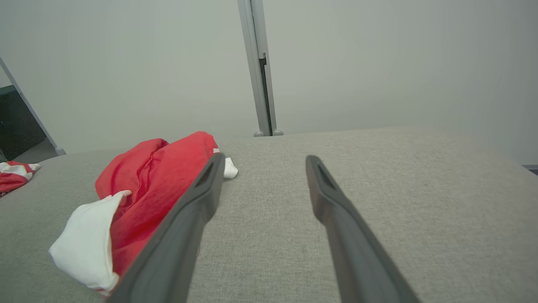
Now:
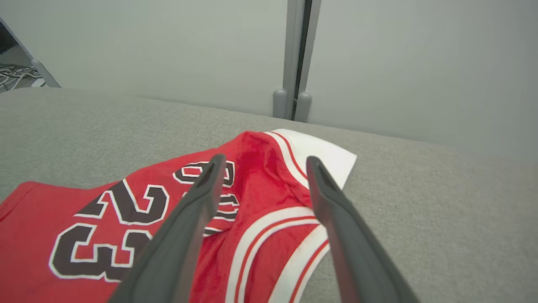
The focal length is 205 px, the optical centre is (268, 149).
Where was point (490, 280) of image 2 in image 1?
[392, 171]
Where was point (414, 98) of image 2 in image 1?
[355, 115]
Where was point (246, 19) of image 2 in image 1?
[225, 88]
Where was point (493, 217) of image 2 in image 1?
[394, 147]
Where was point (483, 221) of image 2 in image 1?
[387, 149]
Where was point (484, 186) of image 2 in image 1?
[389, 136]
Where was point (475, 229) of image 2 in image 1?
[381, 153]
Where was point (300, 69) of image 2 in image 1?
[269, 114]
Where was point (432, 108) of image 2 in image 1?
[371, 119]
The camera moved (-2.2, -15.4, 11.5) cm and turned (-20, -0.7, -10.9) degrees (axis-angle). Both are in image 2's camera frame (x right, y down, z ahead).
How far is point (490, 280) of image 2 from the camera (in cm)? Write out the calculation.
In image 1: (392, 171)
Lens distortion: too large to triangulate
Estimated depth: about 17.0 cm
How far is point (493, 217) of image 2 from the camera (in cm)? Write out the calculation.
In image 1: (394, 147)
Lens distortion: too large to triangulate
Estimated depth: about 21.1 cm
